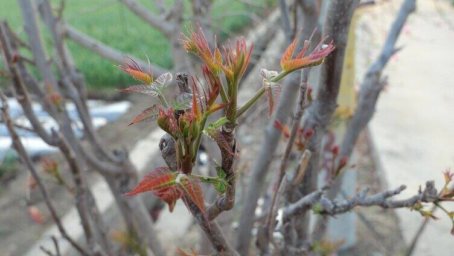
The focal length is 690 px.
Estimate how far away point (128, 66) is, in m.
0.548
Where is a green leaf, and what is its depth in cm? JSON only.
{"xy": [141, 89], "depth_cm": 55.2}
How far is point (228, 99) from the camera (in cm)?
52.8
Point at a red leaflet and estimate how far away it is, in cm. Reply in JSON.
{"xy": [303, 59], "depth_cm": 50.2}
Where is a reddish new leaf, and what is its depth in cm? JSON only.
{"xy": [154, 181], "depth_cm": 50.0}
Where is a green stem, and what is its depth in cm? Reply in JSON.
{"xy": [258, 95], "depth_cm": 52.0}
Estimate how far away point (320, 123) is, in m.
0.872
